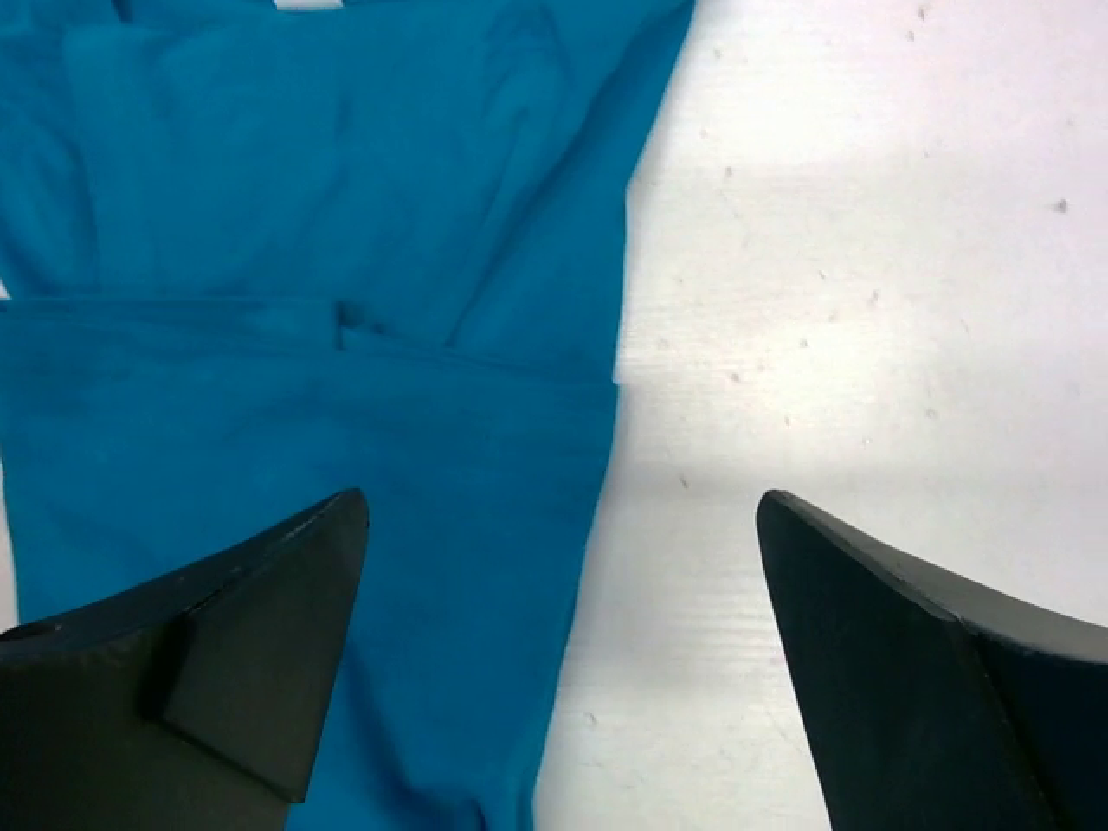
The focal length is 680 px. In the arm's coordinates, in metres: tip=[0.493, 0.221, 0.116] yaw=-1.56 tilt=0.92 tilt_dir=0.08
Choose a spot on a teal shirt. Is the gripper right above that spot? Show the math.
Teal shirt: pixel (262, 347)
Spot straight below the gripper: (585, 488)
Error right in the picture: about -0.115 m
Error up in the picture: about 0.049 m
Picture right, in the arm's axes = (cos(yaw), sin(yaw)) = (cos(-1.56), sin(-1.56)) = (0.011, -1.000)
Picture up, in the arm's axes = (-sin(yaw), cos(yaw)) = (1.000, 0.011)
Move = error right * picture right + error up * picture up = -0.115 * (0.011, -1.000) + 0.049 * (1.000, 0.011) = (0.048, 0.116) m
New position = tip + move = (0.493, 0.221) + (0.048, 0.116) = (0.541, 0.337) m
Length of the move = sqrt(0.048^2 + 0.116^2) = 0.126 m
Lined up (within 0.02 m)? 0.126 >= 0.02, so no
